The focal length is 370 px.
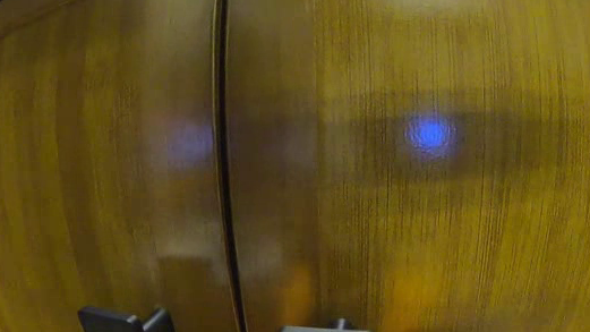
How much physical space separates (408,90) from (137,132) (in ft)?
0.34

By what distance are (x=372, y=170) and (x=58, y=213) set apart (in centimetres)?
15.0

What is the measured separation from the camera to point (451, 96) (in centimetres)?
11.7

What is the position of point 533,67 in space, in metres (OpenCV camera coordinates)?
(0.085, -0.045, 0.108)

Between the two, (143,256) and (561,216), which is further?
(143,256)

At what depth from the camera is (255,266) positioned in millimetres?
133

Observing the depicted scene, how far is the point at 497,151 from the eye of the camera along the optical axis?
0.12 meters

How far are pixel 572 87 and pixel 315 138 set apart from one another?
3.99 inches

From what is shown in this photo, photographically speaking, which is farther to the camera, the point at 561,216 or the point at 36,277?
the point at 36,277

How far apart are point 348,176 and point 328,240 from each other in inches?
1.11

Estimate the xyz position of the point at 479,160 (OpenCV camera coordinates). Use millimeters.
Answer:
(65, -4, 118)

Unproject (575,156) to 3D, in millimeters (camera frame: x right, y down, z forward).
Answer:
(106, -8, 110)

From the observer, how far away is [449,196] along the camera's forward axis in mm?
122

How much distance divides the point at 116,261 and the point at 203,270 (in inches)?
1.88

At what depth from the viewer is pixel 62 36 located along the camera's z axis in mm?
139

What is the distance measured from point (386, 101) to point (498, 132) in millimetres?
42

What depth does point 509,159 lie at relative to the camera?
0.12 m

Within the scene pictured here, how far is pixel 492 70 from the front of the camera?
0.369 ft

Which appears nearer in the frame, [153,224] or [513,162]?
[513,162]

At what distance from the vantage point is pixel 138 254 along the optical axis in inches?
5.73

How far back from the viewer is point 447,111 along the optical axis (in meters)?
0.12
